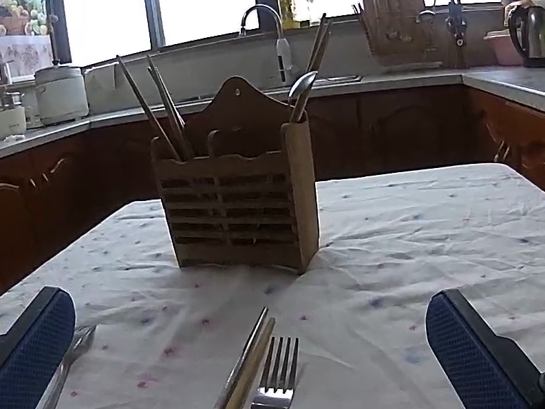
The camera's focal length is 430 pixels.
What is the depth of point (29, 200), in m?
1.321
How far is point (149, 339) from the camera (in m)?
0.307
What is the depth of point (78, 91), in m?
1.956
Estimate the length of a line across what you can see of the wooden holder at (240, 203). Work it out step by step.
Real size ≈ 18.8 cm
Edges: (225, 81), (241, 264)
Size in the image = √((241 − 225)² + (264 − 81)²) = 184 px
